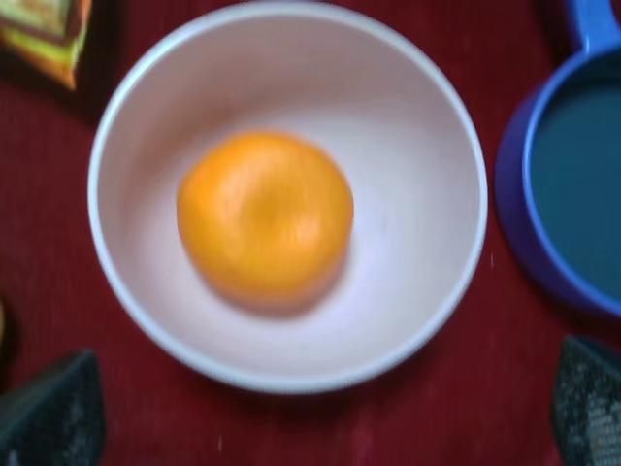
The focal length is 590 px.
* **lens-to-spot at (285, 301) distance:** 244 mm
* **d(the spot at (14, 47), the spot at (603, 184)):** 286 mm
* **the spot at (120, 123) ↔ the spot at (209, 230) distance:** 50 mm
* **Euclidean the spot at (578, 261)–the spot at (285, 301):** 163 mm
